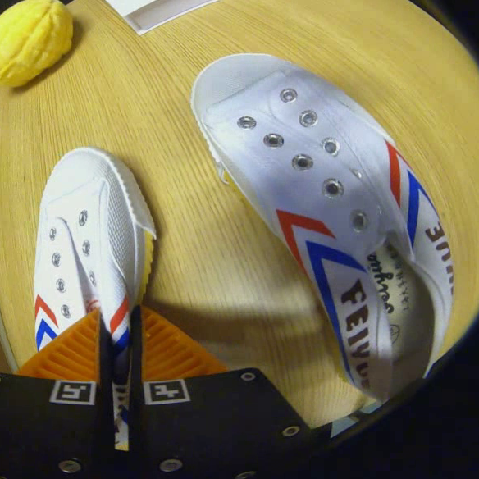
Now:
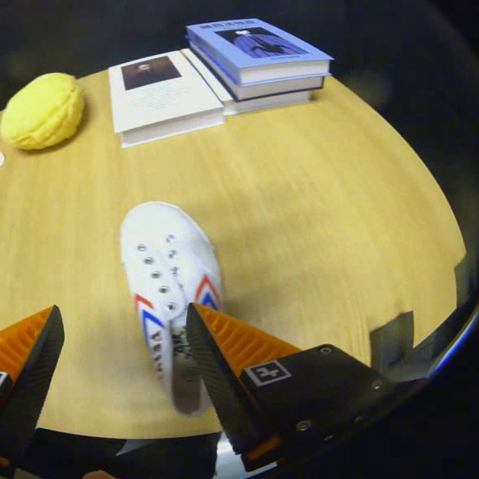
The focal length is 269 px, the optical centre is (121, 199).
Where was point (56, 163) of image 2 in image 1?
[59, 83]
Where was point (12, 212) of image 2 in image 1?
[22, 160]
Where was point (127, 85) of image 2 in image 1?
out of view
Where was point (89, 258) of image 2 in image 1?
[153, 184]
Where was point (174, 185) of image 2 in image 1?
[236, 52]
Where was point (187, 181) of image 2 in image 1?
[251, 44]
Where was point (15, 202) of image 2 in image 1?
[22, 148]
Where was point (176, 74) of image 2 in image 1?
out of view
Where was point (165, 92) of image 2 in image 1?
out of view
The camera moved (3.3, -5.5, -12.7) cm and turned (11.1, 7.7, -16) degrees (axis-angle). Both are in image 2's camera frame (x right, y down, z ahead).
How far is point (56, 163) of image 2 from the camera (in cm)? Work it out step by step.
In image 1: (59, 83)
Lens distortion: too large to triangulate
Estimated depth ~ 44.8 cm
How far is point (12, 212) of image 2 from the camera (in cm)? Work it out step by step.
In image 1: (22, 160)
Lens distortion: too large to triangulate
Estimated depth ~ 41.7 cm
